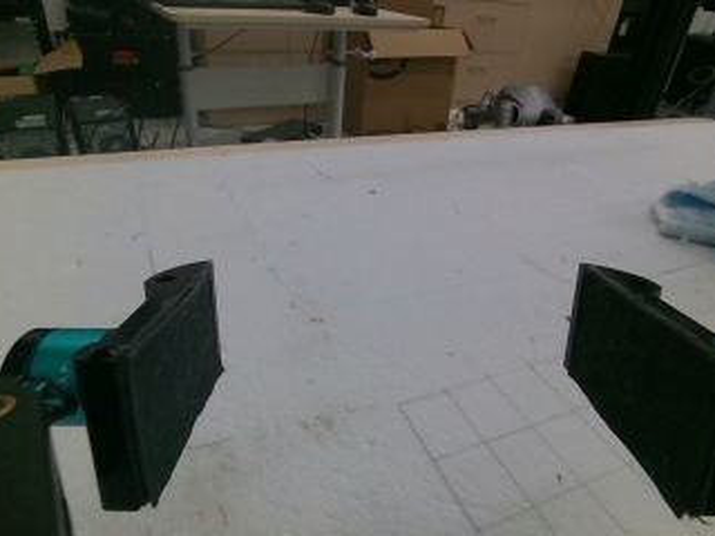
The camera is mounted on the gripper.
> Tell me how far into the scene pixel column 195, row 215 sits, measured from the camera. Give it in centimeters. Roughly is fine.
about 28 cm
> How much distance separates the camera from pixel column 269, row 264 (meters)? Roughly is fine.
about 0.24 m
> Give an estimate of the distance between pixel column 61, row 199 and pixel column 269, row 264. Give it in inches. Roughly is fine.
about 6 in
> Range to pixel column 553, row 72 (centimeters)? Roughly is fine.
about 298 cm
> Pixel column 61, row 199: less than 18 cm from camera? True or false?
false
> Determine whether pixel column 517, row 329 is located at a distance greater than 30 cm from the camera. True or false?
false
